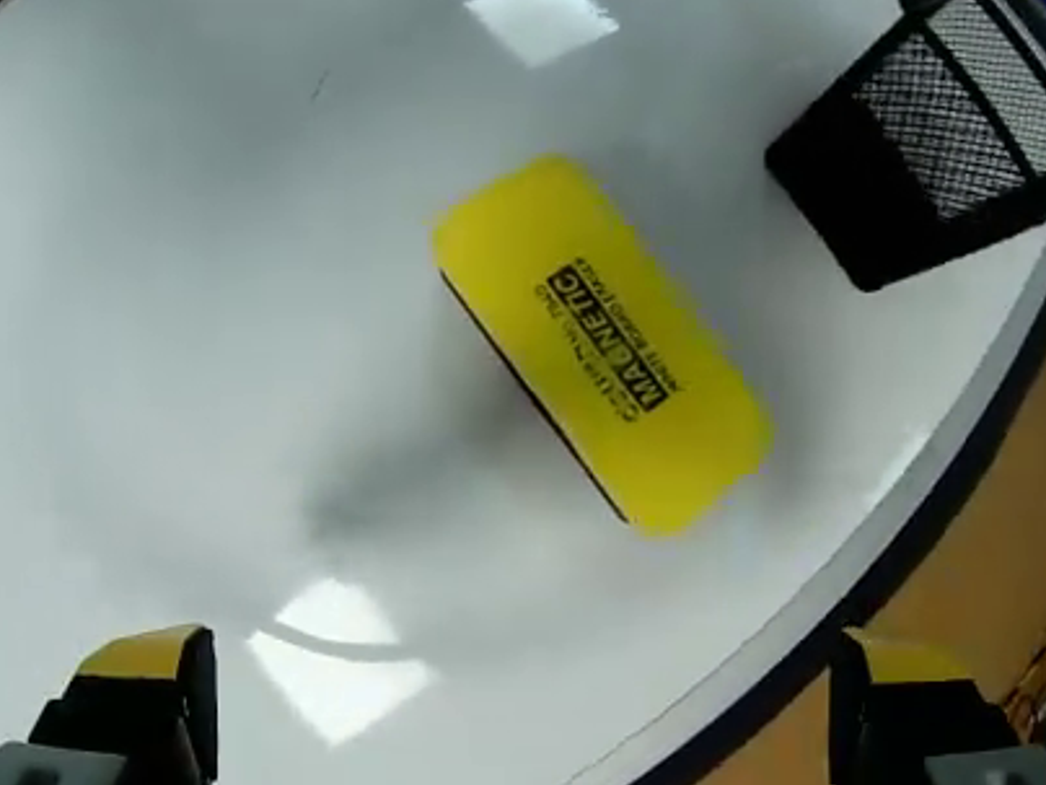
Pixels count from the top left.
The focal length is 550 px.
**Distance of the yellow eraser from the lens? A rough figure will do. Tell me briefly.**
The yellow eraser sits about 15 centimeters away.

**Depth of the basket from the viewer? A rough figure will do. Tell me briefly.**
Somewhere near 11 centimeters.

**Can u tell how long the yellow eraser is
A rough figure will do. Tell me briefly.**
Best guess, 11 centimeters.

